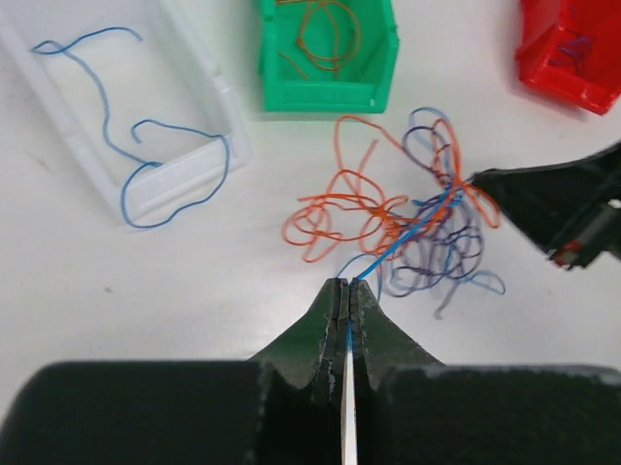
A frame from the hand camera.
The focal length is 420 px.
Query: camera to the point at 128,98 distance pls
1) 0.394 meters
2) 3.659 meters
3) 0.828 meters
4) 1.741 meters
Result: 1
Query: How far back from the lens is the point at 391,41?
1) 0.372 meters
2) 0.172 meters
Result: 1
Query: Which is closest to the camera between the point at 537,56 and the point at 564,217?
1) the point at 537,56
2) the point at 564,217
Result: 2
Query: Assess if the point at 578,67 is at a larger distance from the camera than the point at 239,229.
1) No
2) Yes
Result: 2
